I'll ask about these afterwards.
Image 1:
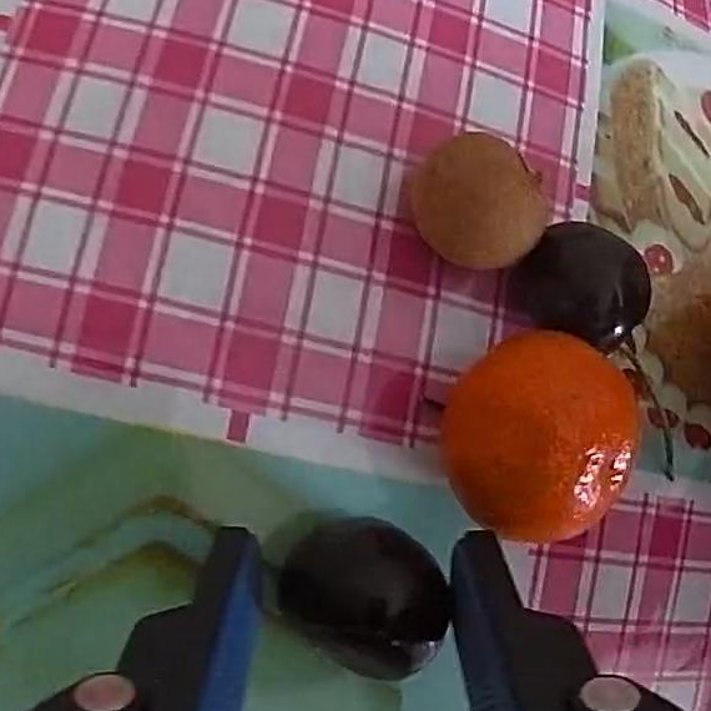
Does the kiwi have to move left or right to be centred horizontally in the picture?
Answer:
left
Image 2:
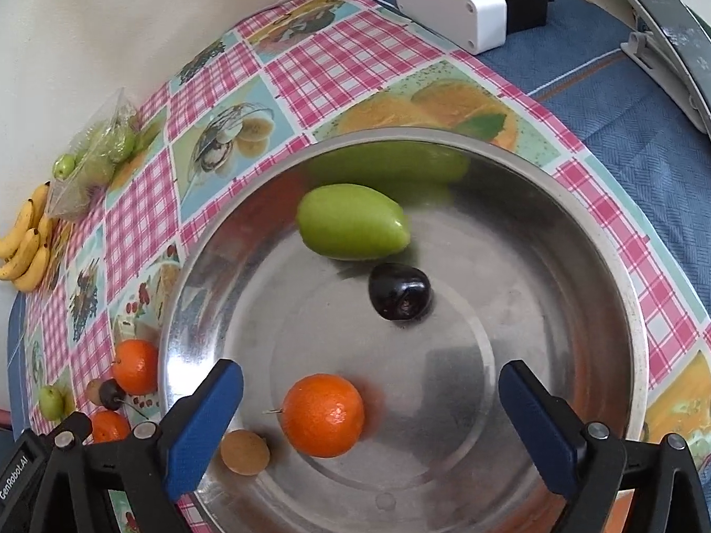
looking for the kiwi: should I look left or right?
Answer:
left
